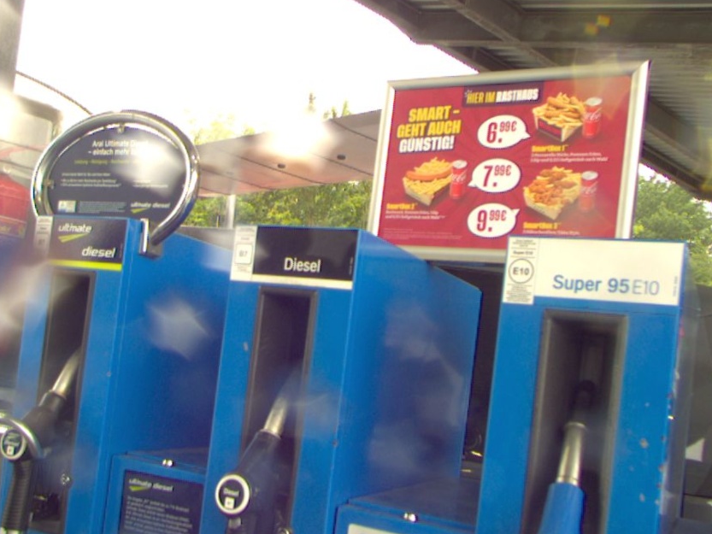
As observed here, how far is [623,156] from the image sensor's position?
1407mm

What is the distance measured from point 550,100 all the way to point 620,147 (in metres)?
0.12

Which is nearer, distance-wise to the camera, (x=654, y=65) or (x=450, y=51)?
(x=654, y=65)

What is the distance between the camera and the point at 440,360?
1456 millimetres

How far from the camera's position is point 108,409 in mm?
2854

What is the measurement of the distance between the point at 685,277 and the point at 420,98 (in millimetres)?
471

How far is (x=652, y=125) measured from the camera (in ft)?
4.20

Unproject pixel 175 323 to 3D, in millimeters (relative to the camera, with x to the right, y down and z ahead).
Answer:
(-299, 90, 1371)

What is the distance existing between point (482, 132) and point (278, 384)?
0.68 m

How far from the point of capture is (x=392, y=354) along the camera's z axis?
127cm

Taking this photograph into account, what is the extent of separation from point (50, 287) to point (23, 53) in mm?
677

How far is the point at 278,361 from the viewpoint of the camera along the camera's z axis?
184 cm

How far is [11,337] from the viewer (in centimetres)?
180

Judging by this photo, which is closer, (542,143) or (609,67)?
(609,67)

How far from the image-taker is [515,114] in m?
1.36

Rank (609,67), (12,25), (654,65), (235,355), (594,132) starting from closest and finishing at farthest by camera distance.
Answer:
(609,67)
(654,65)
(594,132)
(235,355)
(12,25)

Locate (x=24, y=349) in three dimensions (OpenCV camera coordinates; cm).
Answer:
(-74, 17, 179)

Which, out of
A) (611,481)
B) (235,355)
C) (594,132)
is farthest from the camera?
(611,481)

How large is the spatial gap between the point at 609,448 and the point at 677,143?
1164 millimetres

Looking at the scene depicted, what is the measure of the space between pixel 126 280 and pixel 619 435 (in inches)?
57.9

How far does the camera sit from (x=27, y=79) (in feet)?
6.25

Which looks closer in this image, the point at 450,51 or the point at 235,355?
the point at 450,51

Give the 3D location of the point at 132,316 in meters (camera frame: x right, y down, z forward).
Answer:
(-0.36, 0.08, 1.32)
